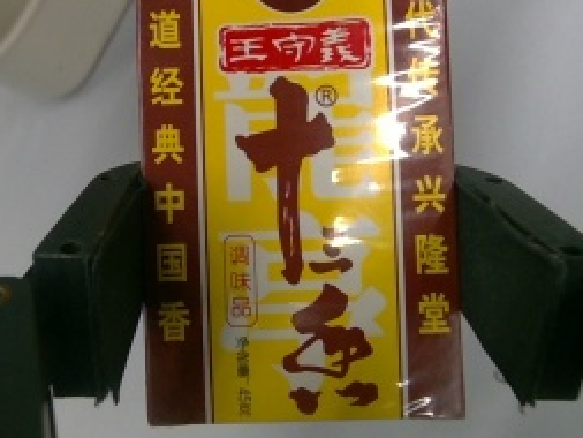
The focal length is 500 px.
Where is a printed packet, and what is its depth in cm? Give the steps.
Pixel: (300, 321)
Opposite edges: (144, 160), (450, 151)
Size in pixels = √((450 - 144)² + (160 - 151)²) = 306 px
Real size ≈ 5.2 cm
Distance = focal length · real size / size in pixels = 500 · 5.2 / 306 = 8.5 cm
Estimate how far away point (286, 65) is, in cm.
8.5
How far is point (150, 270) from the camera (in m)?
0.085
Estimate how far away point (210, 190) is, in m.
0.084
